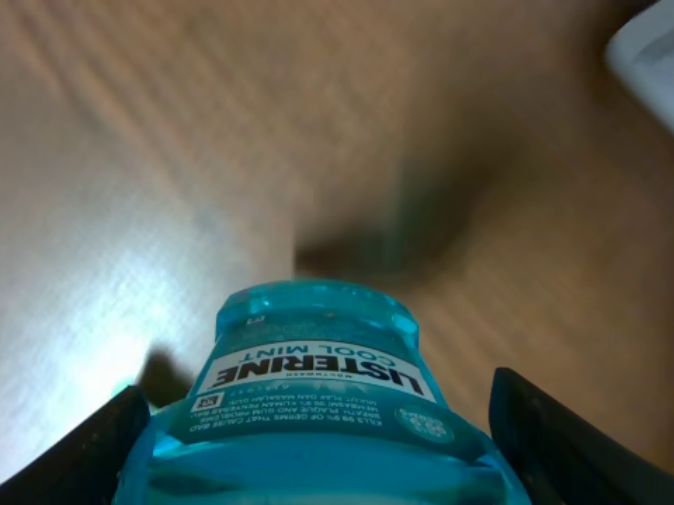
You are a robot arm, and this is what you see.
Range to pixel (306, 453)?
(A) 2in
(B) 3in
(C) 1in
(B)
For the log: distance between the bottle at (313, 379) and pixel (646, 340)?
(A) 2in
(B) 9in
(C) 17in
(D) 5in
(B)
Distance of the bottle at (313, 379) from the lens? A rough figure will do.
3in.
